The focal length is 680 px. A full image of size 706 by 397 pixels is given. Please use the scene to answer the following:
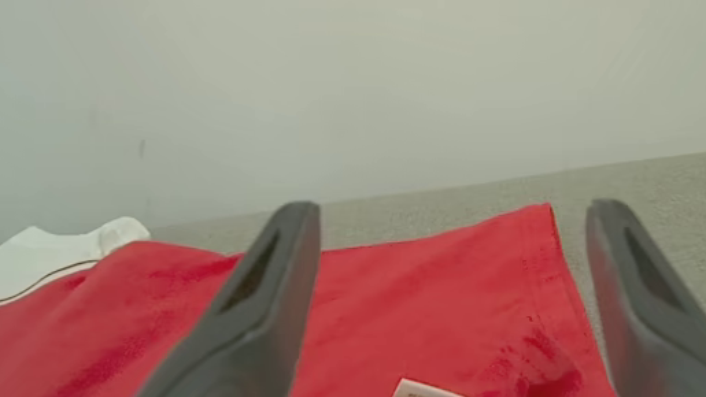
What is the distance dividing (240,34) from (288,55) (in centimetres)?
4.2

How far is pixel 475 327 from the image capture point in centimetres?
30.6

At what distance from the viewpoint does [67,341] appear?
331 millimetres

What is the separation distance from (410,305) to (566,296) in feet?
0.25

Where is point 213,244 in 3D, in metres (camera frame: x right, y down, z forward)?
(-0.085, 0.028, 0.445)

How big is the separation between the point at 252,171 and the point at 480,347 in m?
0.38

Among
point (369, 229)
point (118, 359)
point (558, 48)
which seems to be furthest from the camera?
point (558, 48)

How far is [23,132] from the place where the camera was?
0.62 m

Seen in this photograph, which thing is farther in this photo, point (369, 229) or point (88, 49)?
point (88, 49)

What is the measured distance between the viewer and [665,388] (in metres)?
0.07

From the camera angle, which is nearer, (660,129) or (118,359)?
(118,359)

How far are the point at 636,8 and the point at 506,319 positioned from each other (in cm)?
37.9

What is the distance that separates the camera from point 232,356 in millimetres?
85

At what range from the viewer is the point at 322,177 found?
0.64m

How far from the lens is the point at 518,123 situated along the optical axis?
0.61 m

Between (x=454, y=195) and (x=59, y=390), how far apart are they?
0.25 metres

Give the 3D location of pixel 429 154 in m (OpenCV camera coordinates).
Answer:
(0.071, -0.041, 0.624)

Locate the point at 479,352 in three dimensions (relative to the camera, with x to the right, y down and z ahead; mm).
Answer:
(55, 67, 292)

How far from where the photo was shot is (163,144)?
0.62 m

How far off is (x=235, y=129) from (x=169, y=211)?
0.341ft

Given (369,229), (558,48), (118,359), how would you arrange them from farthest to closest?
1. (558,48)
2. (369,229)
3. (118,359)

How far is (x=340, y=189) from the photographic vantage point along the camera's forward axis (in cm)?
64.3

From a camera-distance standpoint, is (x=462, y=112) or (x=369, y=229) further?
(x=462, y=112)
